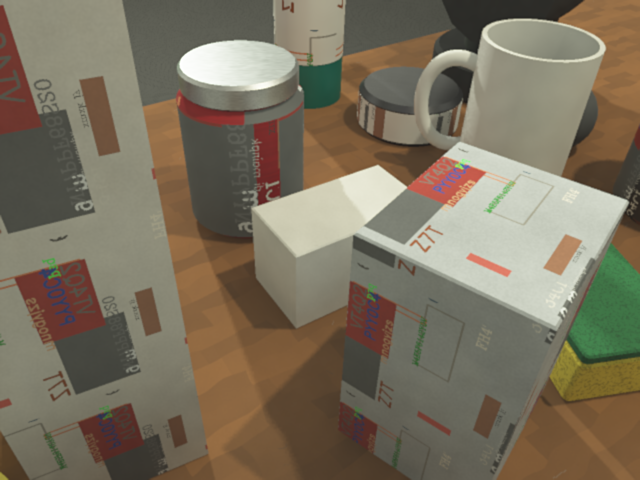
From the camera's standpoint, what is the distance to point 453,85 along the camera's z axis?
1.527 ft

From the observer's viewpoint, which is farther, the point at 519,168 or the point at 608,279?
the point at 608,279

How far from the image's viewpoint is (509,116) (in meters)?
0.352

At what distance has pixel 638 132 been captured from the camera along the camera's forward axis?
1.218 feet

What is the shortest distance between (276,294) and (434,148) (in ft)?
0.693

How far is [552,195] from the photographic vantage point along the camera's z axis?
203mm

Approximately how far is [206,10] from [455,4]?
106.27 inches

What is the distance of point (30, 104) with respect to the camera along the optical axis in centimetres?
13.0

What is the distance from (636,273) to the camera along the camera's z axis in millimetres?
293

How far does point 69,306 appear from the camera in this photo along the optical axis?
0.168 meters

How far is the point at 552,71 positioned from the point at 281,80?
0.157m

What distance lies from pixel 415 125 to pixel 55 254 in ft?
1.092

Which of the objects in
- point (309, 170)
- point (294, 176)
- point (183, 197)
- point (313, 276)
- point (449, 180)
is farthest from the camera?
point (309, 170)

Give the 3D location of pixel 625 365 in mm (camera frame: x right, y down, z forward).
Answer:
(140, 58, 260)

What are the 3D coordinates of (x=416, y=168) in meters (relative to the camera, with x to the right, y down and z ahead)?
(0.074, -0.054, 0.431)

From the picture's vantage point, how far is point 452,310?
175 mm

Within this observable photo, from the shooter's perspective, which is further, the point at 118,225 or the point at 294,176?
the point at 294,176
